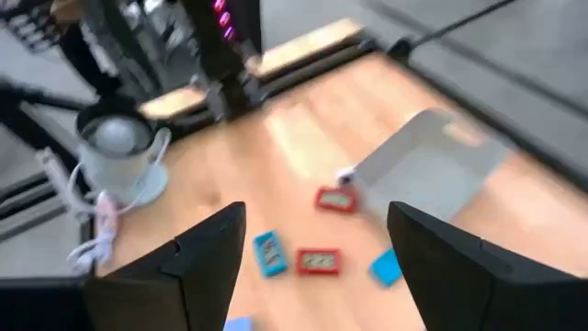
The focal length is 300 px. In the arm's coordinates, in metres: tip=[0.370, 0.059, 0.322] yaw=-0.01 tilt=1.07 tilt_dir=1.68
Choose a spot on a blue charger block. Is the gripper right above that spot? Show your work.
Blue charger block: pixel (384, 269)
Going straight down, the gripper lands: below the image
Gap right in the image ≈ 0.050 m
Gap up in the image ≈ 0.093 m
Image right, in the arm's axes = (cos(yaw), sin(yaw)) = (cos(-0.01), sin(-0.01)) = (1.000, -0.010)
Image up, in the arm's axes = (-sin(yaw), cos(yaw)) = (0.010, 1.000)
Move = gap right × image right + gap up × image up = 0.050 × (1.000, -0.010) + 0.093 × (0.010, 1.000) = (0.051, 0.092) m
Target = tip + move = (0.370, 0.059) + (0.051, 0.092) = (0.421, 0.151) m
Length of the move = √(0.051² + 0.092²) = 0.105 m
Lined up (within 0.02 m)? 0.105 ≥ 0.02, so no
